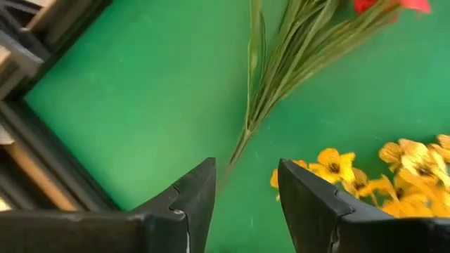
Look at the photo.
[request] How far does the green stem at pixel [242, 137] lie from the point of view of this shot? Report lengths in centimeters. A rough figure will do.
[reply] 19 centimeters.
